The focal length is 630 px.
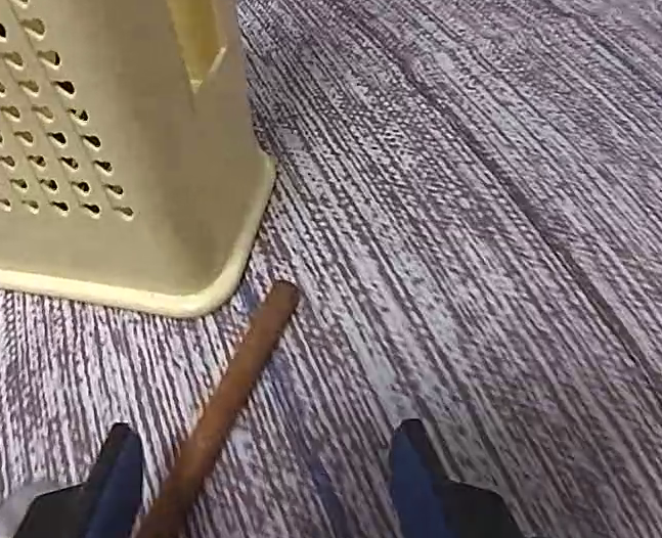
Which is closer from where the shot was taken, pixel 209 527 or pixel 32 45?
pixel 32 45

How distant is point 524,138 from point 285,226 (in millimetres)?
81

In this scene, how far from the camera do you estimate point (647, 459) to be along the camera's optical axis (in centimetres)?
12.6

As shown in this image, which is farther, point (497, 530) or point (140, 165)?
point (140, 165)

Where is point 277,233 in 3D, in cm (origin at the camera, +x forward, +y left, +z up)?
(17.5, 1.5, 1.0)

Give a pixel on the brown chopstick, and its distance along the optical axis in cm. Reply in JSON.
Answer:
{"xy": [208, 444], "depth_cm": 13.4}

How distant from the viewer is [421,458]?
0.101m

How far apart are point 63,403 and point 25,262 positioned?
43 mm

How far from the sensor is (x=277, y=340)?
0.498ft

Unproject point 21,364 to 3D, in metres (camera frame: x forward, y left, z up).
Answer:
(0.153, 0.082, -0.026)

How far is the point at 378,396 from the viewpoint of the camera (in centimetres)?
14.2

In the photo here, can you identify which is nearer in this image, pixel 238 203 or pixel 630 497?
pixel 630 497

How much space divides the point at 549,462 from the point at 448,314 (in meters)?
0.045

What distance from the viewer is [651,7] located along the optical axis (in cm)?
23.8

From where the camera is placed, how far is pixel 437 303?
0.156 m

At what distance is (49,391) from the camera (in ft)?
0.486

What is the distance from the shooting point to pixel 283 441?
13.7 cm

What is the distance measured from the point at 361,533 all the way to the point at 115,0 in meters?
0.112
